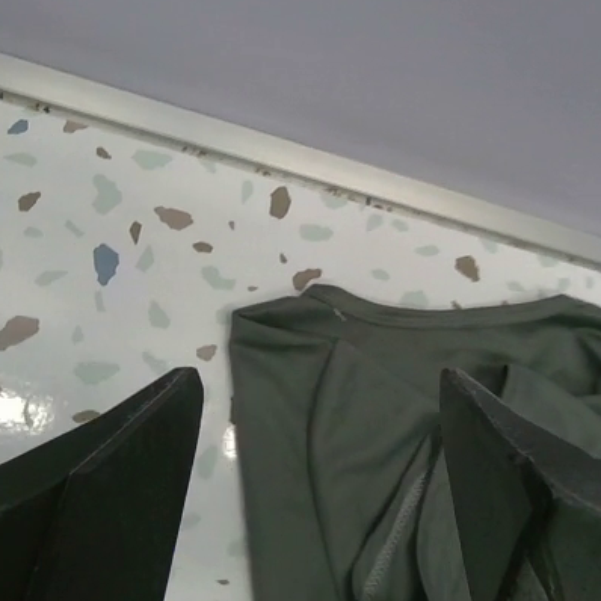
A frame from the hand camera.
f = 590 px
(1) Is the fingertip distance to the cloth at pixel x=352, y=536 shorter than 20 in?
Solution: Yes.
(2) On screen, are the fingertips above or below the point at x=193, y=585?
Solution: Above.
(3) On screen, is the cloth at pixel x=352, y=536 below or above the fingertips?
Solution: Below.
